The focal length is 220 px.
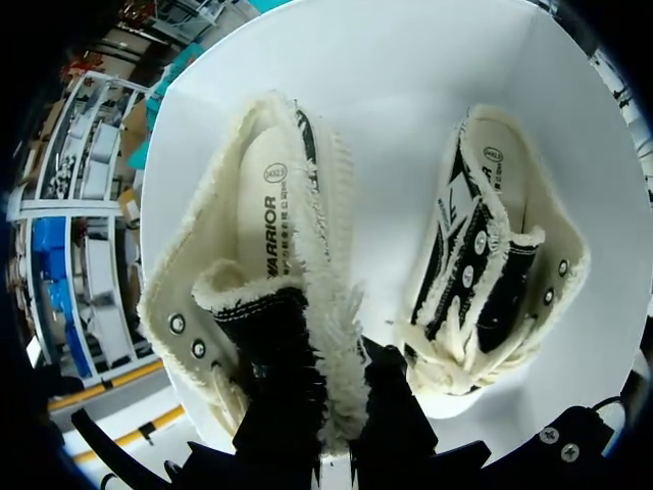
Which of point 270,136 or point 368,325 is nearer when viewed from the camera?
point 270,136

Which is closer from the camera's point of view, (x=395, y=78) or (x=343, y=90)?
(x=395, y=78)

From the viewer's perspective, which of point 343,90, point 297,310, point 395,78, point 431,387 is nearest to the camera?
point 297,310

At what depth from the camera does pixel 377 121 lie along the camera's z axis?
18.0 centimetres

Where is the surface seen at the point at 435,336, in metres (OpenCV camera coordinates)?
(0.066, 0.055, 0.119)

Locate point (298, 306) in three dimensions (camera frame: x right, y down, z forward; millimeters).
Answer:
(-11, 18, 68)

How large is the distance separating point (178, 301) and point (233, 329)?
0.030 metres

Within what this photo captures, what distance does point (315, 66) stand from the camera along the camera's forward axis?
0.129m

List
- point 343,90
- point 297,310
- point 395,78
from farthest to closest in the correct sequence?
1. point 343,90
2. point 395,78
3. point 297,310

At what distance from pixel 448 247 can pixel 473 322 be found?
0.051 meters

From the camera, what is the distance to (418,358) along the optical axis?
0.393 ft

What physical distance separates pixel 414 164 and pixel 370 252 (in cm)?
8.9

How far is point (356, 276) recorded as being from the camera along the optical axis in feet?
0.630

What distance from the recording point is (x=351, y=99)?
178mm

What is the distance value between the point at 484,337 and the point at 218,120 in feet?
0.881

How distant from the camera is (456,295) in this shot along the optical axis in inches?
4.16

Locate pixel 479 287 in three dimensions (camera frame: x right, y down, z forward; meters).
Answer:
(0.073, 0.018, 0.088)

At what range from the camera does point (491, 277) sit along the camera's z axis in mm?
82

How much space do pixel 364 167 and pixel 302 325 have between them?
160mm

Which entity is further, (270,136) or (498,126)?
(498,126)

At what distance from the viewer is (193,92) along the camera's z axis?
0.118 meters

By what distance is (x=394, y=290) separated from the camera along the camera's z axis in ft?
0.596

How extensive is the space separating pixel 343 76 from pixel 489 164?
143mm
